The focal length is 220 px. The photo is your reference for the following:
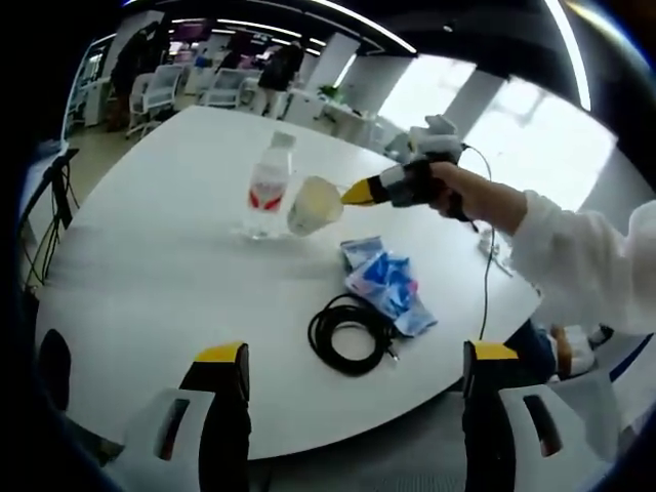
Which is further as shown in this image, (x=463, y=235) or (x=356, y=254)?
(x=463, y=235)

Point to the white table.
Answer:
[154, 236]

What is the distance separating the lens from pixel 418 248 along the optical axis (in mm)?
582

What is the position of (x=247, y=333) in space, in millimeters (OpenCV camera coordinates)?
(-119, 95, 226)

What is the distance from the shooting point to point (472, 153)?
89.69 inches

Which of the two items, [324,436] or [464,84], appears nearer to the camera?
[324,436]

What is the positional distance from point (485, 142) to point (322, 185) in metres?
2.85

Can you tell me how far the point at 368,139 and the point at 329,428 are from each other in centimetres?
345.9

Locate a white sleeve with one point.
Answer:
[574, 255]

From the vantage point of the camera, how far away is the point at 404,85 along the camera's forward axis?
320.5 centimetres

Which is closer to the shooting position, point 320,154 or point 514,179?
point 320,154

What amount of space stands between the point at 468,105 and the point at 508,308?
295.2cm

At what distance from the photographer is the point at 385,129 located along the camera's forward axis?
3.52 meters

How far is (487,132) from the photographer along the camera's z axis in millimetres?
2059

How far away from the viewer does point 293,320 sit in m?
0.27

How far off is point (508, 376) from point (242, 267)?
0.32 metres

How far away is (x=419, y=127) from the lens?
268mm

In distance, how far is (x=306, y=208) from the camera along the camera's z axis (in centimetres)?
29.3

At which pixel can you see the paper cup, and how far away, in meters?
(312, 205), 0.293 meters

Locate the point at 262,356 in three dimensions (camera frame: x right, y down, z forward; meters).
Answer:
(-0.098, 0.118, 0.216)
